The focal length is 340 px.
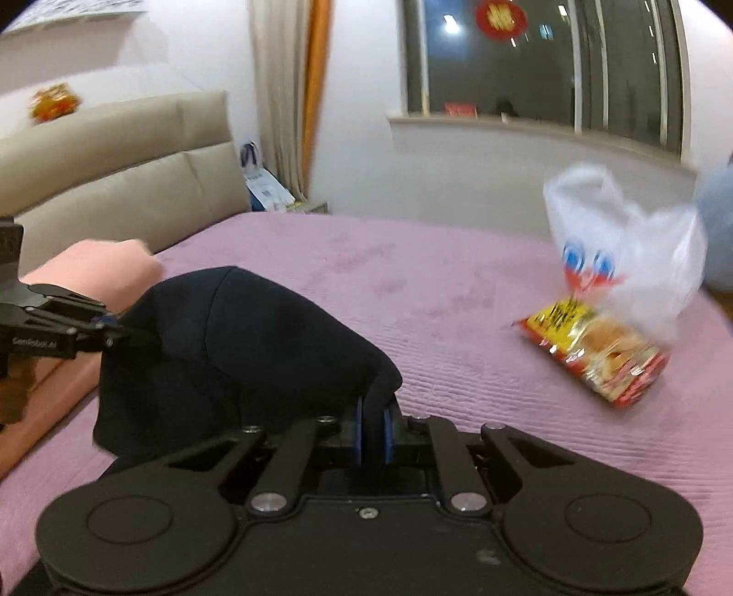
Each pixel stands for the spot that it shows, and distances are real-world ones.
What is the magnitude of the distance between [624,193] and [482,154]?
78.3 centimetres

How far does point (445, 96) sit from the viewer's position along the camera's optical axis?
1495 millimetres

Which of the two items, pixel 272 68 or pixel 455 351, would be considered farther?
pixel 272 68

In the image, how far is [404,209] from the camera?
5.903 feet

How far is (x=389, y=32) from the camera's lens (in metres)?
1.338

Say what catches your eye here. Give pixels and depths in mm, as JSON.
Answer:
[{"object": "pink pillow", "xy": [101, 271], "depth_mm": 483}, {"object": "beige headboard", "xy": [114, 183], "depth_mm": 879}]

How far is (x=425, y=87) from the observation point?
59.27 inches

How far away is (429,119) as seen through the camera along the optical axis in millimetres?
1517

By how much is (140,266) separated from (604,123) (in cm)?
205.3

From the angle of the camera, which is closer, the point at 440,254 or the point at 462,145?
the point at 440,254

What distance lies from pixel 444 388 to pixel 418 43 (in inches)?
73.88

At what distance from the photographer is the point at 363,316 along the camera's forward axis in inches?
24.50

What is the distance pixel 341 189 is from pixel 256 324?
74.91 inches

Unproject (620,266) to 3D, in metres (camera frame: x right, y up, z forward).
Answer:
(0.512, 0.118, 0.554)

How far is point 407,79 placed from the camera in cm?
150.4

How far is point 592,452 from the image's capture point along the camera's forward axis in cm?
32.7

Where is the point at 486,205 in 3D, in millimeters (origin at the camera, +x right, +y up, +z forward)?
(595, 613, 1614)

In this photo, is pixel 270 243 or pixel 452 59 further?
pixel 452 59
